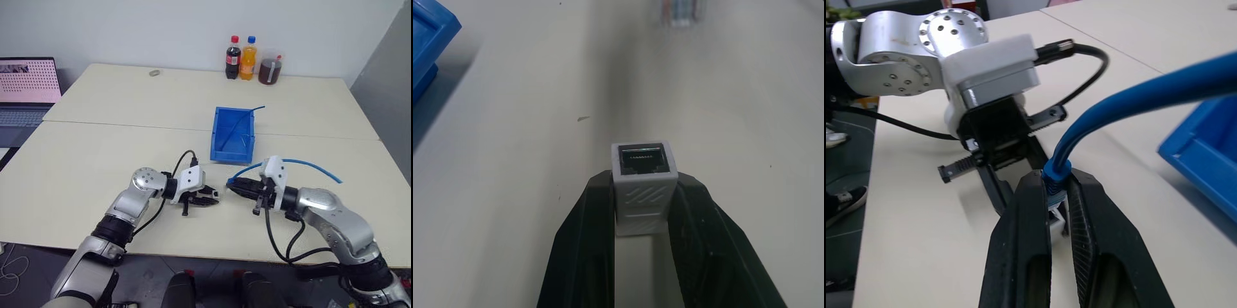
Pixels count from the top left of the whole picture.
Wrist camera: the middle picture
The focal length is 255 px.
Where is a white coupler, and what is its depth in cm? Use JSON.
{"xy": [645, 168], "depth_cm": 8.5}
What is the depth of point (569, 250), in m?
0.06
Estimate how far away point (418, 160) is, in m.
0.13
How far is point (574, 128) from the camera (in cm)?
13.9
